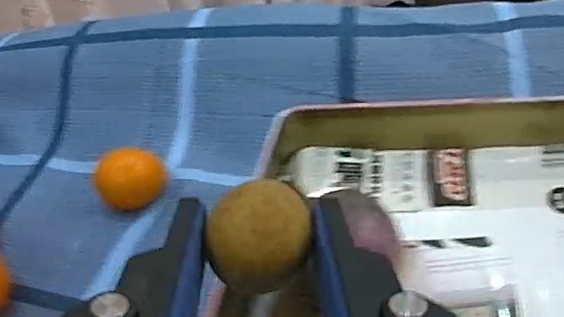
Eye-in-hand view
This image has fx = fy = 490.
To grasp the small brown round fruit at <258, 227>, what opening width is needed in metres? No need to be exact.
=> 0.03 m.
